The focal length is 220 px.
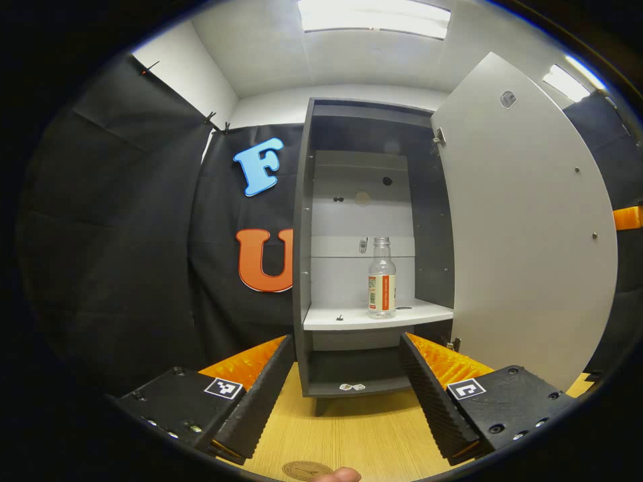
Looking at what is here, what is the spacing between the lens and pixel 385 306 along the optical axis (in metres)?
0.40

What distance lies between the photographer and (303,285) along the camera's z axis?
414 millimetres

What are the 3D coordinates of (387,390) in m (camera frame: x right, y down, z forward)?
(0.131, 0.383, 0.352)

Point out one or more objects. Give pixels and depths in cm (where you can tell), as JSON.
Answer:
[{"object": "wooden tabletop", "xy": [355, 428]}, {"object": "coaster", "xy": [306, 470]}, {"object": "white shelf", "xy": [355, 317], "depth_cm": 42.4}, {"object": "cabinet door", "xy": [528, 228], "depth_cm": 19.7}, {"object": "grey cabinet", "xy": [303, 235]}]

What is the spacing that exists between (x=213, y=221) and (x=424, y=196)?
83.2 cm

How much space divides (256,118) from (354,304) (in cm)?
166.5

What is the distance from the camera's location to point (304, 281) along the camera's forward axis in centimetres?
44.5

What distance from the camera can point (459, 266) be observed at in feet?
1.26

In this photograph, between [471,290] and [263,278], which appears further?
[263,278]

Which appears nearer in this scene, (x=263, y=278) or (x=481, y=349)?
(x=481, y=349)

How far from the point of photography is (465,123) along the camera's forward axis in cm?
31.0

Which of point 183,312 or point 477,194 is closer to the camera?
point 477,194

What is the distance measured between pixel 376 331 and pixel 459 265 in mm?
377

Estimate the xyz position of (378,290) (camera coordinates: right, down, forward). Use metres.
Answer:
(0.114, 0.113, 0.410)

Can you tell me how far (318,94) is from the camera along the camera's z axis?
1.39 m

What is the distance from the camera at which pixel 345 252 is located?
64.9 centimetres

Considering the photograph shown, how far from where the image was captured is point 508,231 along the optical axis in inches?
9.51

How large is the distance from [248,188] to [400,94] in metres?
1.55
